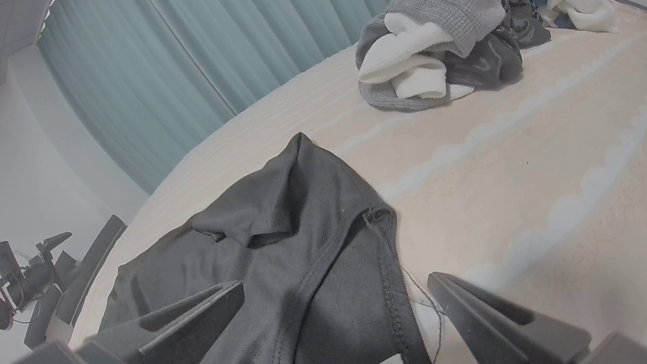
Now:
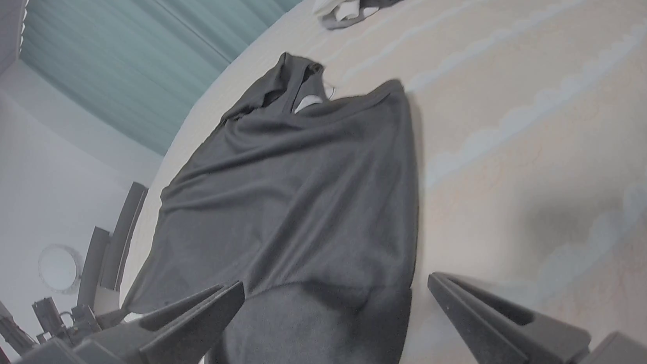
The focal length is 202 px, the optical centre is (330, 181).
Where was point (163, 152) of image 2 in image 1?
[150, 191]
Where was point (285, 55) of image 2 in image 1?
[302, 143]
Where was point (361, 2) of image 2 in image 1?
[448, 73]
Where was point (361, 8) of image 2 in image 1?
[447, 83]
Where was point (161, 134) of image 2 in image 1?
[152, 172]
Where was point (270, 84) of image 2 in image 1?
[266, 207]
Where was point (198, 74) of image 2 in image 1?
[201, 120]
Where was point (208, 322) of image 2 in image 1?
on the gripper
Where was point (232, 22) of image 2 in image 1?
[245, 73]
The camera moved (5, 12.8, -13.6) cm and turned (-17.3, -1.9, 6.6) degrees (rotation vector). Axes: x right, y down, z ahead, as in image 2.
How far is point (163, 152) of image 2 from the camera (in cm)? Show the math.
Match in image 1: (150, 191)
Lens distortion: too large to triangulate
Estimated depth ~ 210.2 cm
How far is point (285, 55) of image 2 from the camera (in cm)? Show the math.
Match in image 1: (302, 143)
Lens distortion: too large to triangulate
Estimated depth ~ 31.3 cm
